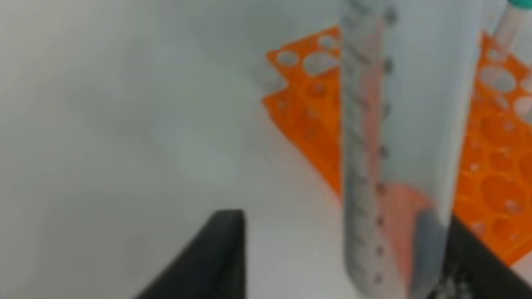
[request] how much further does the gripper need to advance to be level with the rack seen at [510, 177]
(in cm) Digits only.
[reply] 25.3
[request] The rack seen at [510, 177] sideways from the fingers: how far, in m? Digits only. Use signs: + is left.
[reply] -0.138
